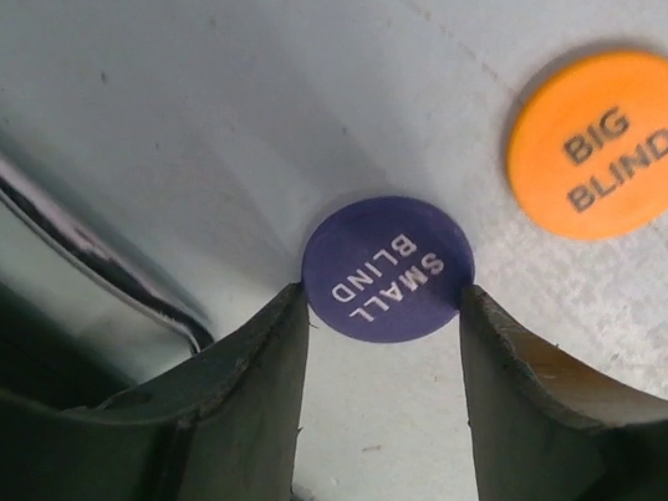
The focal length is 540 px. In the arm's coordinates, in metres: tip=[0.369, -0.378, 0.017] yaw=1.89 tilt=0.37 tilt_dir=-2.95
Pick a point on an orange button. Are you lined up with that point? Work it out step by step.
Orange button: pixel (608, 146)
Spot straight below the gripper: (384, 292)
Gap right in the picture: about 0.054 m
Gap up in the picture: about 0.043 m
Picture right, in the arm's axes = (cos(yaw), sin(yaw)) = (cos(1.89), sin(1.89)) = (-0.314, 0.949)
Picture up, in the arm's axes = (-sin(yaw), cos(yaw)) = (-0.949, -0.314)
Move = gap right * picture right + gap up * picture up = 0.054 * (-0.314, 0.949) + 0.043 * (-0.949, -0.314) = (-0.058, 0.038) m
New position = tip + move = (0.369, -0.378) + (-0.058, 0.038) = (0.311, -0.340) m
Length of the move = sqrt((-0.058)^2 + 0.038^2) = 0.069 m
Lined up (within 0.02 m)? 0.069 >= 0.02, so no
